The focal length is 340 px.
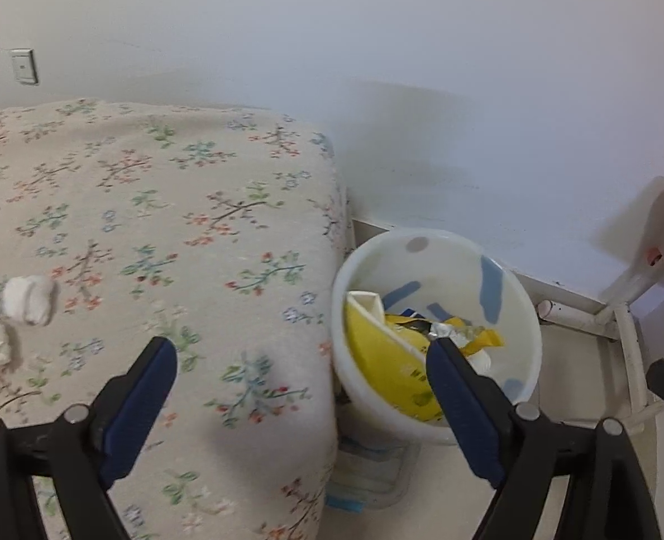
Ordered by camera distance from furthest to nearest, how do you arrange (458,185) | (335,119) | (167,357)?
(458,185) > (335,119) > (167,357)

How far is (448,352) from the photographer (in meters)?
0.10

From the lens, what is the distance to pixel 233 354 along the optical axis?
0.19 metres

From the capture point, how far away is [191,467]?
0.478 feet

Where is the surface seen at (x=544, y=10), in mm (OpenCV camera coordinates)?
(277, -311, 272)

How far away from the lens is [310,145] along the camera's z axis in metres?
0.32

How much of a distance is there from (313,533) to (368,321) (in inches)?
6.01

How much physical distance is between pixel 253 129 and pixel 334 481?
38.0cm

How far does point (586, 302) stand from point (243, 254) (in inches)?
30.50

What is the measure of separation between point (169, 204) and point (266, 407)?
169mm

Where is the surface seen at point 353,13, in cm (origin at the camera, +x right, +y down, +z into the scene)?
(3.5, -31.9, 34.3)

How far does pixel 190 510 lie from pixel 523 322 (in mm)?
288

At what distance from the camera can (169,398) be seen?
6.49 inches

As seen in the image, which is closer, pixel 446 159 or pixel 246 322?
pixel 246 322

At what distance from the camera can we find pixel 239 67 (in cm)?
42.5

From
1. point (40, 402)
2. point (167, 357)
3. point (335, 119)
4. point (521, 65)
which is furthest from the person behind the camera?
point (335, 119)

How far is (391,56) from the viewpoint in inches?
15.01

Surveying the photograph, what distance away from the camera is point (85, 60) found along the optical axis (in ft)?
1.36

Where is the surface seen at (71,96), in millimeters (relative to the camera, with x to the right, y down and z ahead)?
(-518, -345, 477)

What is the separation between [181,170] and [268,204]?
87 millimetres

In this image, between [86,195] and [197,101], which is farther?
[197,101]

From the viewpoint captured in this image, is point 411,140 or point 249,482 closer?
point 249,482

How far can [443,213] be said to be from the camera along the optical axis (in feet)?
1.86
